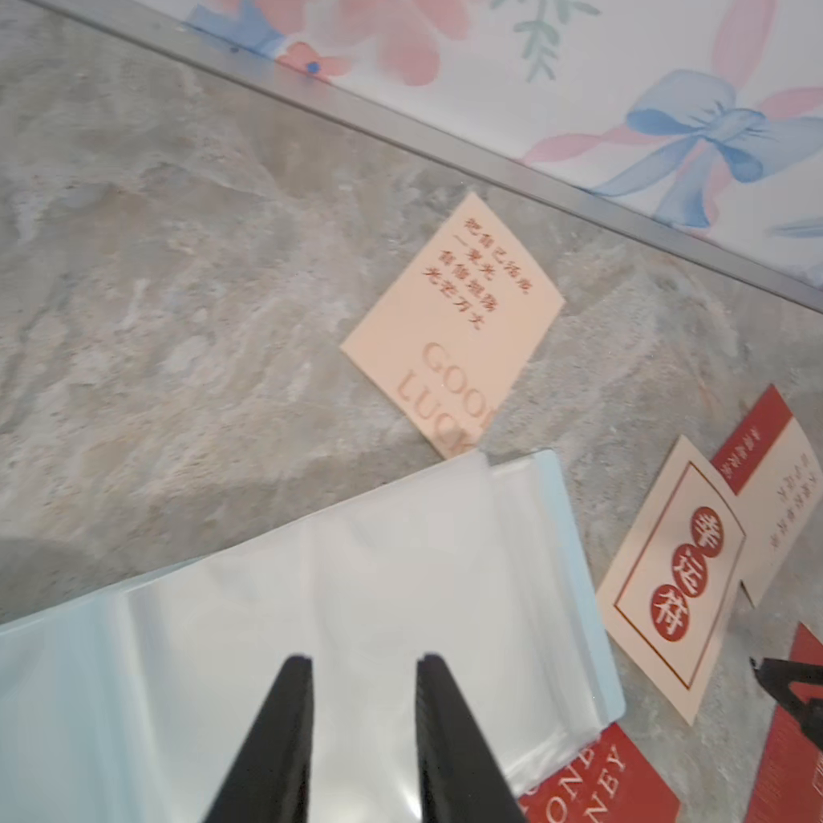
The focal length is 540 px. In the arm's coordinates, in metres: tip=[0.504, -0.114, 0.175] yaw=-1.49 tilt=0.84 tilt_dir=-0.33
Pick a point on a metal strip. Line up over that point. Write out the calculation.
Metal strip: at (358, 121)
Spot straight below the gripper: (218, 592)
Offset right in the picture ≈ 0.067 m
Offset up in the picture ≈ 0.252 m
Picture right, in the arm's axes = (cos(yaw), sin(yaw)) = (cos(-1.49), sin(-1.49)) = (0.081, -0.997)
Picture up, in the arm's axes = (-sin(yaw), cos(yaw)) = (0.997, 0.081)
Move = offset right × picture right + offset up × picture up = 0.067 × (0.081, -0.997) + 0.252 × (0.997, 0.081) = (0.257, -0.046) m
New position = tip + move = (0.504, -0.114) + (0.257, -0.046) = (0.761, -0.160) m
Distance to move = √(0.257² + (-0.046)²) = 0.261 m
Lined up to begin with (within 0.02 m)? 0.261 ≥ 0.02, so no
